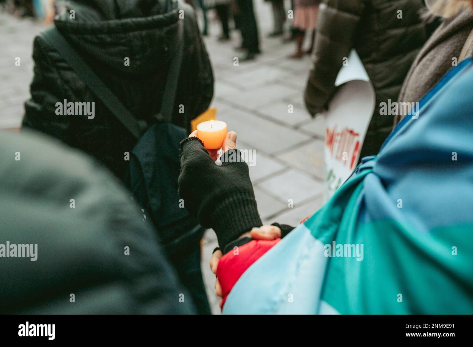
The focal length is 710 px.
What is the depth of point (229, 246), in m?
1.017
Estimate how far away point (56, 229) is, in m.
0.707
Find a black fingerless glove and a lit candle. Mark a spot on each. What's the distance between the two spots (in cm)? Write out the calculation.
Black fingerless glove: pixel (217, 191), depth ≈ 103.0 cm
Lit candle: pixel (212, 134), depth ≈ 110.5 cm
Gap in the image plane ≈ 8.8 cm
Depth gap = 110.5 − 103.0 = 7.5 cm
Straight-line distance = √(gap in the image plane² + depth gap²) = √(8.8² + 7.5²) = 11.6 cm
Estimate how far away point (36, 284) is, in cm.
69.9
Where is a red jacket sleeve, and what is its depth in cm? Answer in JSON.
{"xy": [239, 263], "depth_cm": 98.3}
